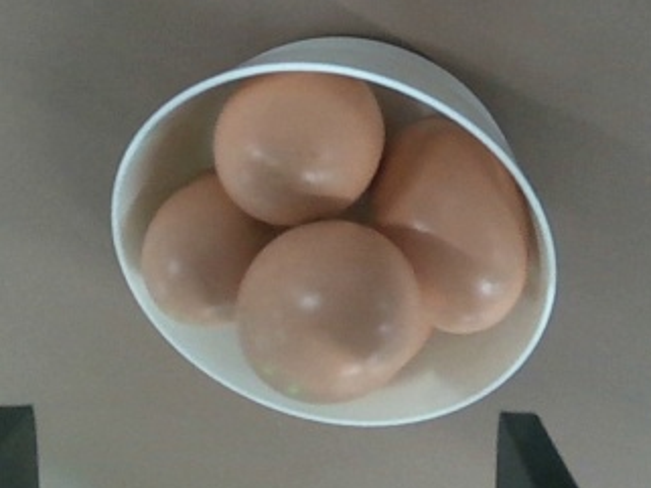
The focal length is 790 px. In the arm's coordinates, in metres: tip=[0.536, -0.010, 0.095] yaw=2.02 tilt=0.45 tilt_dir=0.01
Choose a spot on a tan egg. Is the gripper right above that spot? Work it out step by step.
Tan egg: at (331, 320)
Spot straight below the gripper: (295, 362)
Gap right in the image ≈ 0.009 m
Gap up in the image ≈ 0.011 m
Image right, in the arm's axes = (cos(yaw), sin(yaw)) = (cos(2.02), sin(2.02)) = (-0.434, 0.901)
Image up, in the arm's axes = (-sin(yaw), cos(yaw)) = (-0.901, -0.434)
Move = gap right × image right + gap up × image up = 0.009 × (-0.434, 0.901) + 0.011 × (-0.901, -0.434) = (-0.014, 0.003) m
New position = tip + move = (0.536, -0.010) + (-0.014, 0.003) = (0.522, -0.007) m
Distance to move = √((-0.014)² + 0.003²) = 0.014 m
Lined up (within 0.02 m)? 0.014 < 0.02, so yes
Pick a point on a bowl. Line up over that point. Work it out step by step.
Bowl: at (453, 371)
Spot straight below the gripper: (295, 362)
Gap right in the image ≈ 0.037 m
Gap up in the image ≈ -0.038 m
Image right, in the arm's axes = (cos(yaw), sin(yaw)) = (cos(2.02), sin(2.02)) = (-0.434, 0.901)
Image up, in the arm's axes = (-sin(yaw), cos(yaw)) = (-0.901, -0.434)
Move = gap right × image right + gap up × image up = 0.037 × (-0.434, 0.901) + (-0.038) × (-0.901, -0.434) = (0.018, 0.050) m
New position = tip + move = (0.536, -0.010) + (0.018, 0.050) = (0.554, 0.040) m
Distance to move = √(0.018² + 0.050²) = 0.053 m
Already lined up (within 0.02 m)? 0.053 ≥ 0.02, so no
